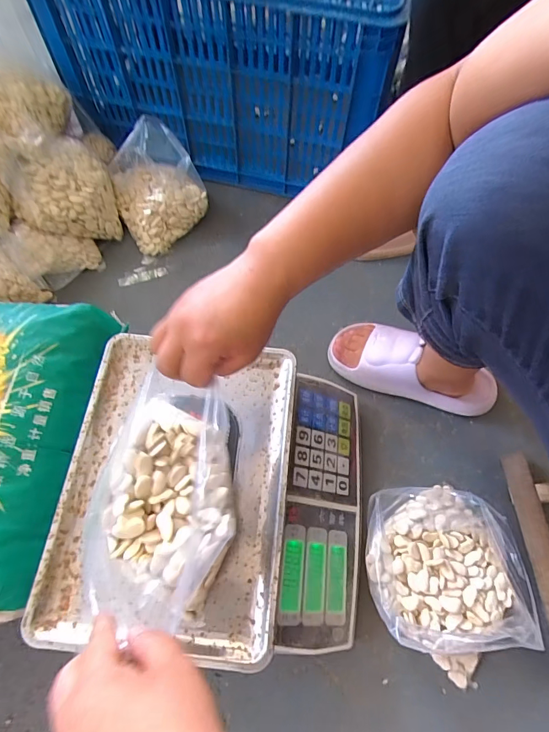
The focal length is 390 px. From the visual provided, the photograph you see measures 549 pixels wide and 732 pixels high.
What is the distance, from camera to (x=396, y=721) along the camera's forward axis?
0.449 m

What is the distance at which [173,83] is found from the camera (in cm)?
64.6

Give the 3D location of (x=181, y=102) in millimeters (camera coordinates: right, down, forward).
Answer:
(-159, -449, 671)

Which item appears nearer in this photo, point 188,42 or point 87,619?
point 87,619

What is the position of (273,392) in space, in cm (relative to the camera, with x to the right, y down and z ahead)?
(-0.1, 3.3, 48.7)

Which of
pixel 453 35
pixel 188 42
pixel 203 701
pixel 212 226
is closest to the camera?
pixel 203 701

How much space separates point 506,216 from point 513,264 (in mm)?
28

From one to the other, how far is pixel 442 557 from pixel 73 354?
0.523 metres

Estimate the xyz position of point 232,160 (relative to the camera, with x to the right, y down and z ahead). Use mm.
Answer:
(-79, -389, 747)

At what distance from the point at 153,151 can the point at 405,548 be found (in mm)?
756

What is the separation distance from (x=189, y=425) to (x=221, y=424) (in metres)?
0.042

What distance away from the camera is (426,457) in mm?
572

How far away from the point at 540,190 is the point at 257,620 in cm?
41.8

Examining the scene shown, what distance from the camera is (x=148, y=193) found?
0.689 metres

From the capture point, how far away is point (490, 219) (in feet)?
0.716

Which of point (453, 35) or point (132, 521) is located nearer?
point (132, 521)

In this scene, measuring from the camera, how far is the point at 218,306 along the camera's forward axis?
0.290m

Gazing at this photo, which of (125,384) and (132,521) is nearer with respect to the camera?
(132,521)

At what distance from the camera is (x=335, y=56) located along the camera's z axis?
56.1 cm

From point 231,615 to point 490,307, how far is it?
36.7 cm

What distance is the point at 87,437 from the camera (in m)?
0.453

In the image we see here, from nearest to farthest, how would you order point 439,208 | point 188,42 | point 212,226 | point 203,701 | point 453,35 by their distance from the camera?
point 203,701, point 439,208, point 453,35, point 188,42, point 212,226

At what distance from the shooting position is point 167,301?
0.687 metres
